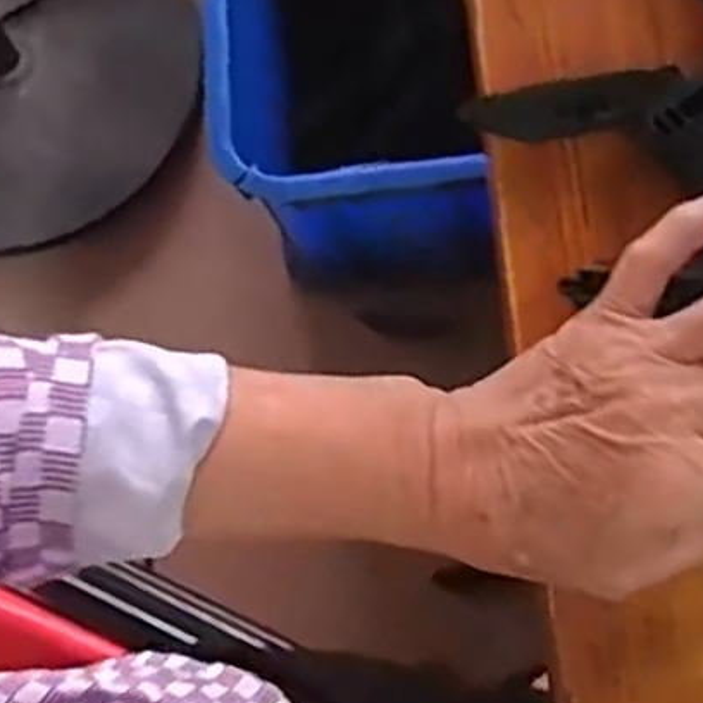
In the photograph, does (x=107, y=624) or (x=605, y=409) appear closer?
(x=605, y=409)

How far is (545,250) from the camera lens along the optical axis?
389 mm

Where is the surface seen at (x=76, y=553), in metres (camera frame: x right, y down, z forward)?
(-0.082, 0.061, 0.337)

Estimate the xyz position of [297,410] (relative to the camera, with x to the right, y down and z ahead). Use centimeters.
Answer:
(-1.6, 1.9, 34.1)

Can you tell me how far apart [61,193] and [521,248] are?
2.165 ft

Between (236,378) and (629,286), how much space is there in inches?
5.17

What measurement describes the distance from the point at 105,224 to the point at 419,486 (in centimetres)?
71.4

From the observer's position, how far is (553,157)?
0.395 metres

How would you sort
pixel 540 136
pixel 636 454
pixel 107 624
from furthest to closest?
pixel 107 624 > pixel 540 136 > pixel 636 454

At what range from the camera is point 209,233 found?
1.023 metres

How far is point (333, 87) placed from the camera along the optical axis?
1.113m

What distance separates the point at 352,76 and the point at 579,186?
739mm

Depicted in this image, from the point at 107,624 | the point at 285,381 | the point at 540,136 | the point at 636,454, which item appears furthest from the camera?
the point at 107,624

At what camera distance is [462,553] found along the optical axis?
343 millimetres

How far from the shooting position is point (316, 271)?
96.6 cm

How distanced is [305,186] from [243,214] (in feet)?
1.063

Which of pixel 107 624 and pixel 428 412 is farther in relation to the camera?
pixel 107 624

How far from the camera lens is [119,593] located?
0.528 meters

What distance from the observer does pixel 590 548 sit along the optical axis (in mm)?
326

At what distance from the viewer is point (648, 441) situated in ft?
1.043

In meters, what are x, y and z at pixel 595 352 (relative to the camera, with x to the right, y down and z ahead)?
(0.079, 0.000, 0.340)

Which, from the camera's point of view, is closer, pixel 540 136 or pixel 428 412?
pixel 428 412

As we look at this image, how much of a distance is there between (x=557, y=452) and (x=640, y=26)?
177mm
